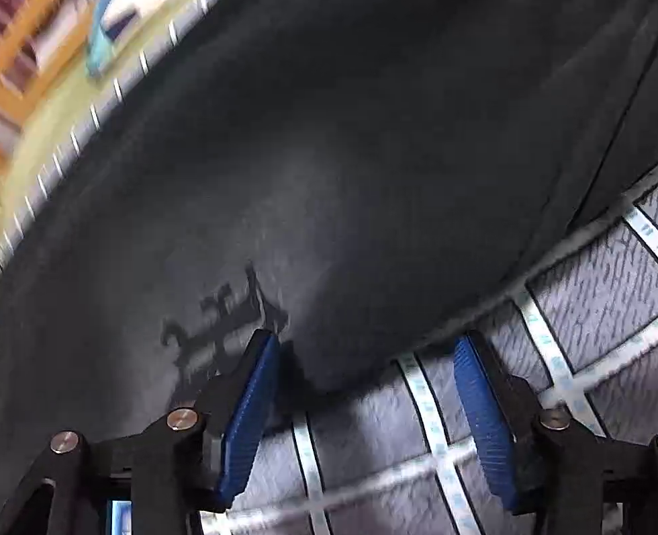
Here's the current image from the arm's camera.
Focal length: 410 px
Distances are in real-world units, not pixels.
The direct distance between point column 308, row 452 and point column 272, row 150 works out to 11.7 centimetres.
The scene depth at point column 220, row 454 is 7.3 centimetres.
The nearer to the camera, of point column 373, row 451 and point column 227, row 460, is point column 227, row 460.
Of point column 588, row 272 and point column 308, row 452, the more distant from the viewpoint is point column 308, row 452.
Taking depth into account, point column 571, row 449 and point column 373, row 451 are 6.3 centimetres apart.
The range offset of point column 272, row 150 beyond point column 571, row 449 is 10.4 centimetres.
